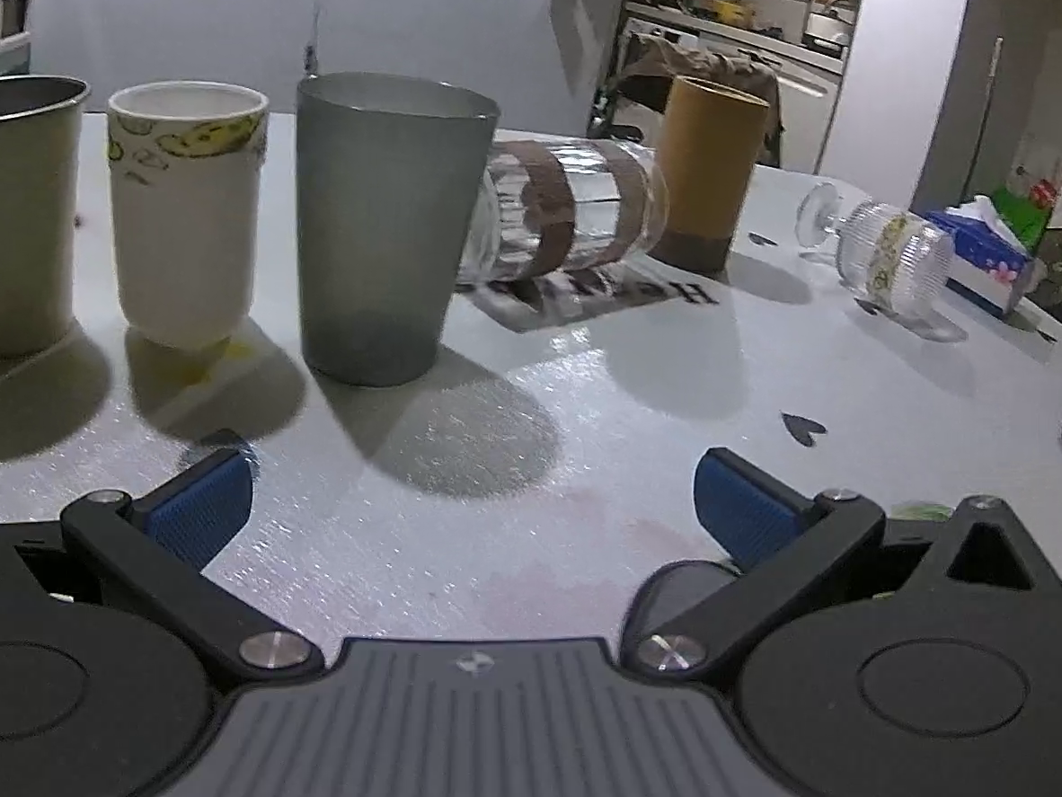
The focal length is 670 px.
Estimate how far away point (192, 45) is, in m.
1.082
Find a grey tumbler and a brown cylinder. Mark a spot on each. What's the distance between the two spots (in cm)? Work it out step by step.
Grey tumbler: at (392, 156), depth ≈ 21.9 cm
Brown cylinder: at (711, 139), depth ≈ 40.2 cm
Gap in the image plane ≈ 18.8 cm
Depth gap = 40.2 - 21.9 = 18.3 cm
Distance = √(gap in the image plane² + depth gap²) = √(18.8² + 18.3²) = 26.2 cm
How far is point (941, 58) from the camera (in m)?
1.467
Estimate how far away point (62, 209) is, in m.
0.227
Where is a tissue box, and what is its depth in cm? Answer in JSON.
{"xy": [991, 270], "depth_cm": 47.5}
